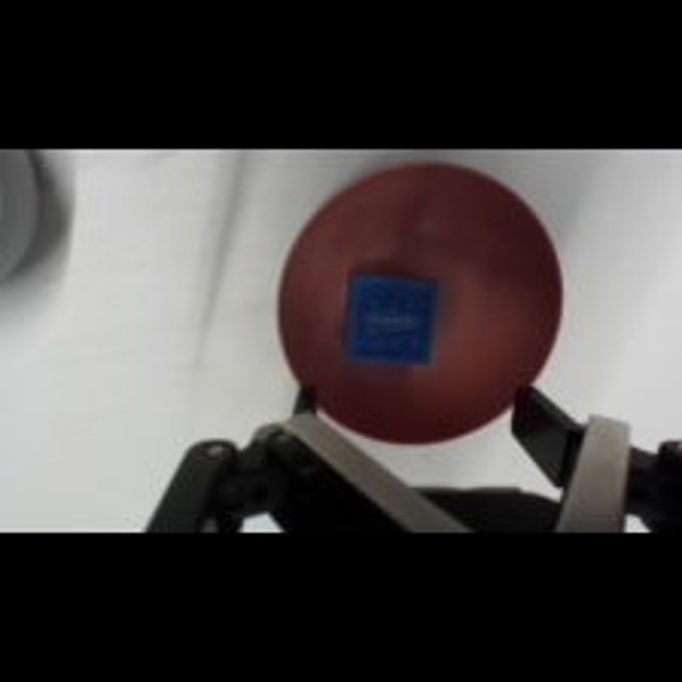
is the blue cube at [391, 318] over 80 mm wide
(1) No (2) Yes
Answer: (1)
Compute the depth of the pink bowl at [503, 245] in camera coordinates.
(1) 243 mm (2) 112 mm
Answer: (1)
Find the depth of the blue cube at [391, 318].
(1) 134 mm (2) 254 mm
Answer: (2)
